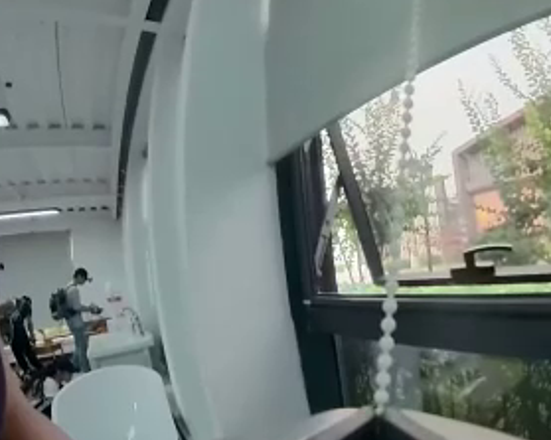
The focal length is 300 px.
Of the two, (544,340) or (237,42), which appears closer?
(544,340)

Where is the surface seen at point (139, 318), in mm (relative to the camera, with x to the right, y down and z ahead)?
(-1291, 854, 2739)

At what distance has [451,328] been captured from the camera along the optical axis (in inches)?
15.60

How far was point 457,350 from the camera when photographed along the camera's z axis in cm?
38.4

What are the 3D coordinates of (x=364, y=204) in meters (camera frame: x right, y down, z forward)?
(0.251, -0.049, 0.838)

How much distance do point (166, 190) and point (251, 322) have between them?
1013mm

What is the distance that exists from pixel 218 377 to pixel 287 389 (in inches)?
7.40

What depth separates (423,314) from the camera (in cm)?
44.7

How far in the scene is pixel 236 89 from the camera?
2.609 ft

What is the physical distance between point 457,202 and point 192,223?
23.79 inches

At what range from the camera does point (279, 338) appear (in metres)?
0.73

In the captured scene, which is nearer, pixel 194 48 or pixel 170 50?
pixel 194 48

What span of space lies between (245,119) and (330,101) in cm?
27.1

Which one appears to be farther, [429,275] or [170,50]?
[170,50]

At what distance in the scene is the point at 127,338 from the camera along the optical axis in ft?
7.97

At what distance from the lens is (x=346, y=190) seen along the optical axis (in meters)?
0.86

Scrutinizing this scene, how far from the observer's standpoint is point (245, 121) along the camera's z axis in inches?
31.29
